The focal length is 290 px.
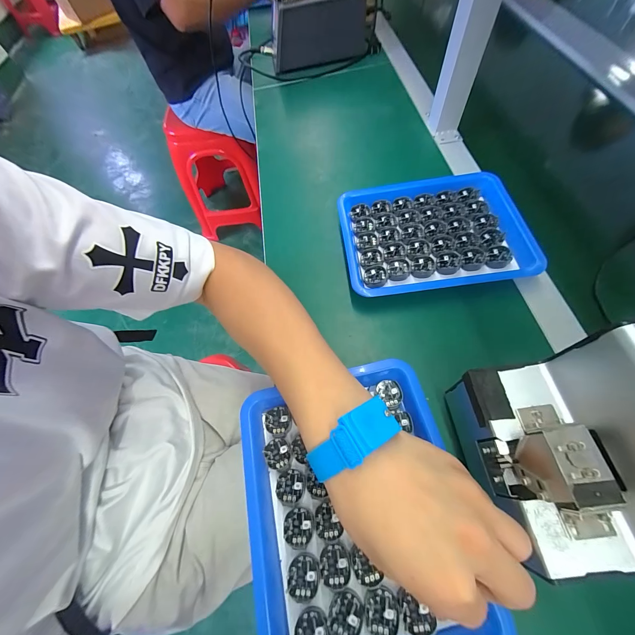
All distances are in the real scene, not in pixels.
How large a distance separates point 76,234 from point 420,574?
295mm

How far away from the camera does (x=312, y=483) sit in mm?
252

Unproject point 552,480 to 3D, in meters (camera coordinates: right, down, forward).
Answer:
(0.143, 0.099, 0.175)

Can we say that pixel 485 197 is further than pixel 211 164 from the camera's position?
No

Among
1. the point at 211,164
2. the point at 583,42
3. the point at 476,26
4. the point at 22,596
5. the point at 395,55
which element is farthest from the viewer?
the point at 211,164

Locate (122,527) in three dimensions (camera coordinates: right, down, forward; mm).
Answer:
(-209, 225, 307)

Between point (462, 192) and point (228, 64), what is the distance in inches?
40.98

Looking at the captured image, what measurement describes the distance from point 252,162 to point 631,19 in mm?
1081

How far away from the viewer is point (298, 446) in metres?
0.267

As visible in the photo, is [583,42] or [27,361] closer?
[27,361]

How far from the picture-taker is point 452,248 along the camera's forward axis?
0.352 metres

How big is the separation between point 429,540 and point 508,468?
0.285ft

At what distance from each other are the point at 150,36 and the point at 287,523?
4.042 ft

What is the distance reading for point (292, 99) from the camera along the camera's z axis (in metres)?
0.600

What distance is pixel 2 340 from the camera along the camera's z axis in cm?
20.8

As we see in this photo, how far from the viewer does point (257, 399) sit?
0.904 ft

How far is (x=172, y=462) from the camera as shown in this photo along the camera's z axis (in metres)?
0.324

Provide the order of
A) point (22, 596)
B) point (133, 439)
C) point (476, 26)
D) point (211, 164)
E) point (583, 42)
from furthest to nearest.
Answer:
point (211, 164), point (583, 42), point (476, 26), point (133, 439), point (22, 596)

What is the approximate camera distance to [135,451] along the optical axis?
12.54 inches

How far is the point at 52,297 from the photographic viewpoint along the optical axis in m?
0.212

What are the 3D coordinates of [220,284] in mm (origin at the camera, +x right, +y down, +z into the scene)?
(-93, -31, 273)

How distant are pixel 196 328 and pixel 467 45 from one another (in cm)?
115.6

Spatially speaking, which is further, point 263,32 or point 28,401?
point 263,32
